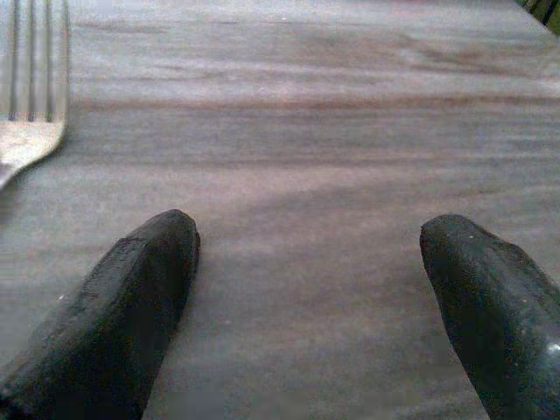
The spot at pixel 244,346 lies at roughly 0.084 metres from the camera.
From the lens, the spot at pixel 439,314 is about 0.094 metres away.
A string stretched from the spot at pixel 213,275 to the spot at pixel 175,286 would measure 0.013 metres.
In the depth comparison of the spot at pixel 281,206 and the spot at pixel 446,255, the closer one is the spot at pixel 446,255.
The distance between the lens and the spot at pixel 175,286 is 0.084 metres.
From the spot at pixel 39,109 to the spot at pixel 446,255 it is 0.144 metres.
